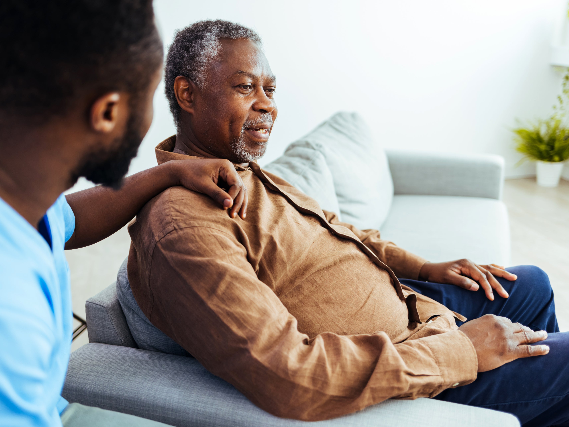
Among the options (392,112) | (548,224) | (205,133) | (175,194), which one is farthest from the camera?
(392,112)

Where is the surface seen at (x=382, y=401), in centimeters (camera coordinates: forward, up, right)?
(87, -34, 18)

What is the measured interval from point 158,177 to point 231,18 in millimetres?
2517

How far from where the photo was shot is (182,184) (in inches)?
40.0

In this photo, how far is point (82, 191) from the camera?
1.04 meters

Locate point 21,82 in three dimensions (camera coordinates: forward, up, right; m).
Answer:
(0.55, 0.15, -0.30)

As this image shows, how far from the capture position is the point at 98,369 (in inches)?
38.6

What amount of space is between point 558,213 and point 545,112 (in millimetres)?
1246

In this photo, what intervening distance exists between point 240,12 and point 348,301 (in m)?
2.69

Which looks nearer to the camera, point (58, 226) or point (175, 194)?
point (58, 226)

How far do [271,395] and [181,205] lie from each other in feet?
1.30

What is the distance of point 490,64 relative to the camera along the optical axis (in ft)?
12.9

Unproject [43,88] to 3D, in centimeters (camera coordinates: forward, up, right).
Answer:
(55, 15, -28)

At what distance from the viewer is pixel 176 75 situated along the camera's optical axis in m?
1.27

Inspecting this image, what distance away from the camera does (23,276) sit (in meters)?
0.57

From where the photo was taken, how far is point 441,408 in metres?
0.87

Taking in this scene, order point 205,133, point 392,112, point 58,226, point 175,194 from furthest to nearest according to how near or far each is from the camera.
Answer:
point 392,112, point 205,133, point 175,194, point 58,226

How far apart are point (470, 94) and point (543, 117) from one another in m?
0.79

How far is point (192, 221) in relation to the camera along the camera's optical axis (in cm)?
90

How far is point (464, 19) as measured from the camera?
12.3 ft

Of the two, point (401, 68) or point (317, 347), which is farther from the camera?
point (401, 68)

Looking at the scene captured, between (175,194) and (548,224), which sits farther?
(548,224)

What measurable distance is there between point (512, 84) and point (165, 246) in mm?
4026
